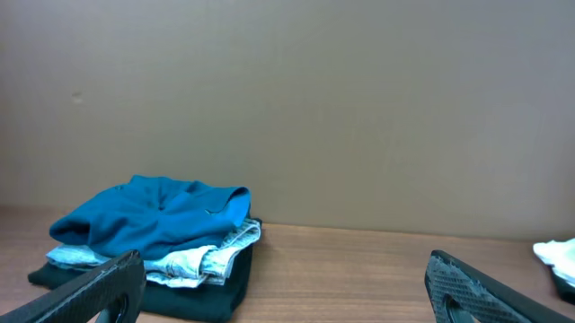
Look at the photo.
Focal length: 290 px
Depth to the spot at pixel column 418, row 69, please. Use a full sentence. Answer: The z-distance from the camera to the spot at pixel column 418, row 69 is 0.579 metres.
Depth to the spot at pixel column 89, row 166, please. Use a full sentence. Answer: The z-distance from the camera to the spot at pixel column 89, row 166 is 0.614 metres.
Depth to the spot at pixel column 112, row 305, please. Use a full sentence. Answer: The z-distance from the camera to the spot at pixel column 112, row 305 is 0.080 metres.
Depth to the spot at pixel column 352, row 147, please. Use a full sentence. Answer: The z-distance from the camera to the spot at pixel column 352, row 147 is 0.626 metres.
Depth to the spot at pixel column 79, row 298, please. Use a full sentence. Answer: The z-distance from the camera to the spot at pixel column 79, row 298 is 0.066 metres.
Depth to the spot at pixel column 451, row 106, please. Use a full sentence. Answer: The z-distance from the camera to the spot at pixel column 451, row 106 is 0.607 metres.
